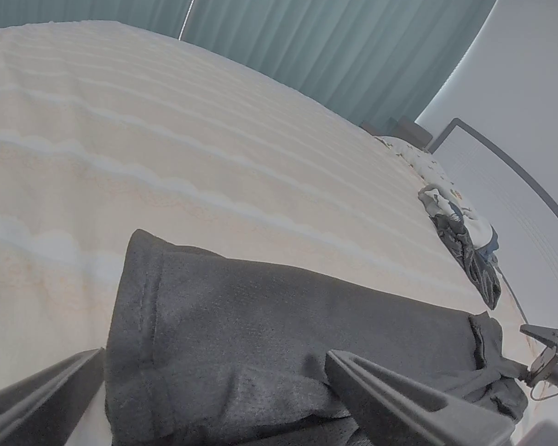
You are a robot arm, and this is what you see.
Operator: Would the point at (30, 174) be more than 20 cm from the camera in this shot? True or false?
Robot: false
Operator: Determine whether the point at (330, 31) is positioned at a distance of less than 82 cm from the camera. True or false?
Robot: false
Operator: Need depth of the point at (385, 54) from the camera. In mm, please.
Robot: Roughly 1374 mm.
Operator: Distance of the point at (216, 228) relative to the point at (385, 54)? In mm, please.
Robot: I get 1815 mm.
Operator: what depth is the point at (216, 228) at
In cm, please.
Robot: Close to 14.9 cm.
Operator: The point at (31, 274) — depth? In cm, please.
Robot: It's about 6.3 cm away.
